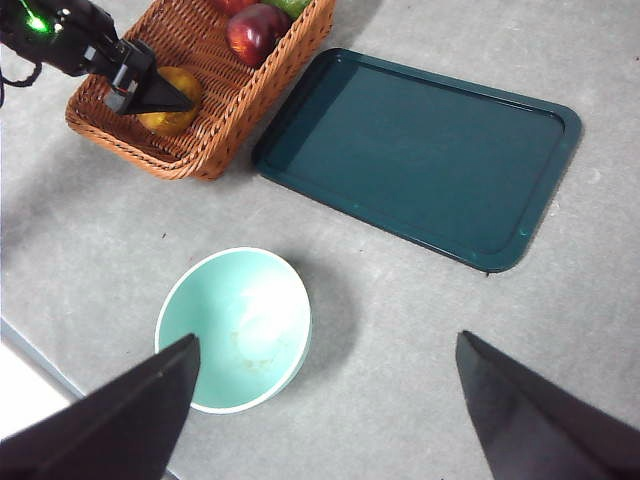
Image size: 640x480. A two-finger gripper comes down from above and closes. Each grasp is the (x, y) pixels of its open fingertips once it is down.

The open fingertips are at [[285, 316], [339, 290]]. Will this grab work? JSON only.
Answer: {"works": true}

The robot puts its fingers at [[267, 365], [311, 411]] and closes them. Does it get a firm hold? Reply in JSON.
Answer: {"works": true}

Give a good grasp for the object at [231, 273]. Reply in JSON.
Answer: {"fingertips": [[276, 287], [306, 262]]}

